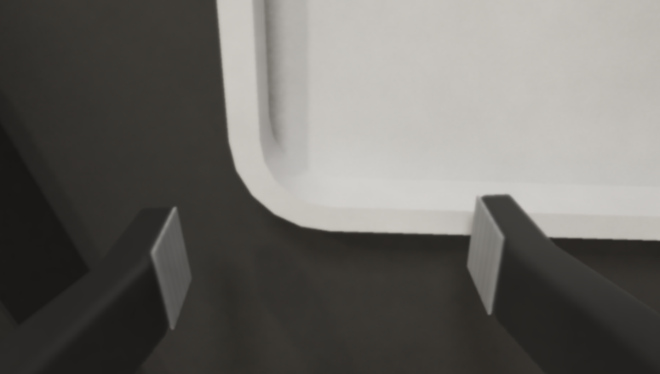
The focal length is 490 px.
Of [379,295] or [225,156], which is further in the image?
[379,295]

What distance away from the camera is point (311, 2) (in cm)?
11.8

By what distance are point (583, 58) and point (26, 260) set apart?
15.7 centimetres

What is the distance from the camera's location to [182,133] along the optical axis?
0.454 ft

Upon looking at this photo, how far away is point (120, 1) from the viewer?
0.122 meters

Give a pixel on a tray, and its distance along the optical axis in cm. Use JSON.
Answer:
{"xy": [469, 106], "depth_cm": 12.9}

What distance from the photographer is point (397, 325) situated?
0.171 meters

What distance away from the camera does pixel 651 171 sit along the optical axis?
0.449 ft

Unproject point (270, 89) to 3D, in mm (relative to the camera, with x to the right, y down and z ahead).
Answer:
(-16, -26, 129)

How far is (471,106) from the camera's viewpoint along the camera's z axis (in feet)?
0.424

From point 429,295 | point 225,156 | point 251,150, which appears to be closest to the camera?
point 251,150

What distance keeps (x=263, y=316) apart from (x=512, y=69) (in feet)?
0.368

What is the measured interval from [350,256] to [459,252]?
0.115ft

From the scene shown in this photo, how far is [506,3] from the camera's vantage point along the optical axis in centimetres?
11.7

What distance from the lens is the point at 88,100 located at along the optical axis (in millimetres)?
135

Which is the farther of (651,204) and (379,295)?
(379,295)

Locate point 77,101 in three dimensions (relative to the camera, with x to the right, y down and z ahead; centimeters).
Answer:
(-6.9, -2.3, 13.5)
